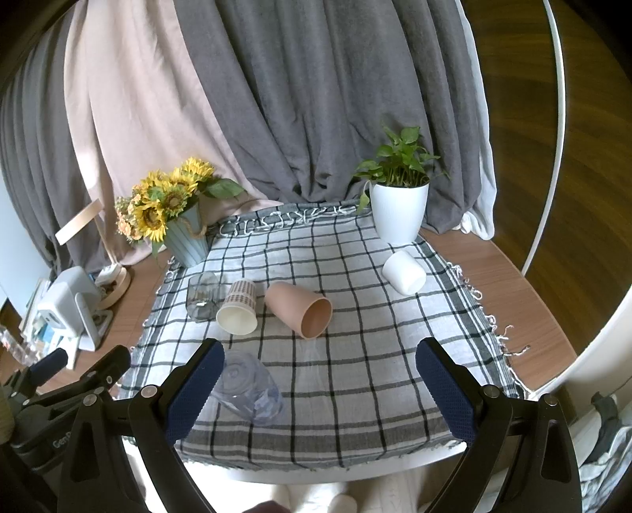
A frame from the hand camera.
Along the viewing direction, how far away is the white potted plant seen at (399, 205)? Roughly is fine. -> 49 centimetres
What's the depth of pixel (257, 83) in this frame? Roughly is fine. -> 45 centimetres
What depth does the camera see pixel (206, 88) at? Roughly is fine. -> 45 centimetres
